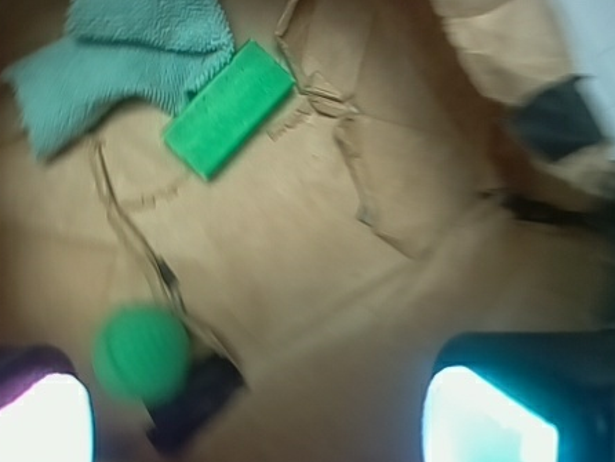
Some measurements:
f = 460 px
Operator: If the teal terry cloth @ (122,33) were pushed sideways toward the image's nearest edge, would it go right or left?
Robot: Left
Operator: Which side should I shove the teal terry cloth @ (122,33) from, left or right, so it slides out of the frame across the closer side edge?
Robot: Right
